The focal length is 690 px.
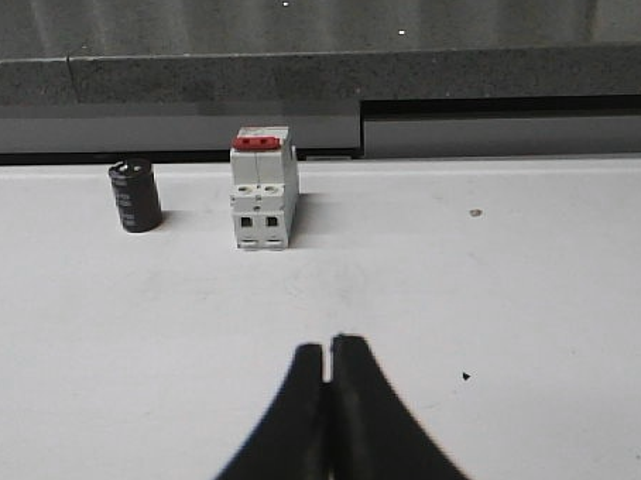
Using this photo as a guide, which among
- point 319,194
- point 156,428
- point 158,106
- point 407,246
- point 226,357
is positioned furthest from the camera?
point 158,106

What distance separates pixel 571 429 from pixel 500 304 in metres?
0.10

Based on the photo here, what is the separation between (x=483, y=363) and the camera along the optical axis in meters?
0.37

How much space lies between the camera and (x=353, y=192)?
0.53 meters

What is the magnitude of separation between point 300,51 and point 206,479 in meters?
0.33

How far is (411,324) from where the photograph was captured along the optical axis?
15.65 inches

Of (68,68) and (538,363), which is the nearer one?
(538,363)

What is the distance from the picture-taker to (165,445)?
33.5 cm

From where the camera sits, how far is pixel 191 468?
0.32m

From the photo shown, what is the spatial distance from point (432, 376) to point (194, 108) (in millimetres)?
323

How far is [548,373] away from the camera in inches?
14.09

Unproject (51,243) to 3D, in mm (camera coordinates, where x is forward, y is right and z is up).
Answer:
(498, -191, -2)

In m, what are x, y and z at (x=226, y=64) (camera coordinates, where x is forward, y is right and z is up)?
(0.533, -0.073, 0.136)

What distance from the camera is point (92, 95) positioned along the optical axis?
556 mm

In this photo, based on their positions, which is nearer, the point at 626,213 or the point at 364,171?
the point at 626,213

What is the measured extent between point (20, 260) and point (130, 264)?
3.18 inches

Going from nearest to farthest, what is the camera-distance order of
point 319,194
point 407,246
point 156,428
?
point 156,428, point 407,246, point 319,194

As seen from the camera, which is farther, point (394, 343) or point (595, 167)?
point (595, 167)

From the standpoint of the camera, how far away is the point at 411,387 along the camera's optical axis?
1.167 ft

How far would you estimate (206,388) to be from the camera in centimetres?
36.5

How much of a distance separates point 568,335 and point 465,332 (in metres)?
0.06

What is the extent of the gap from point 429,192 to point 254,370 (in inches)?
8.59

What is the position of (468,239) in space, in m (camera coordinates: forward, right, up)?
(0.468, 0.099, 0.001)
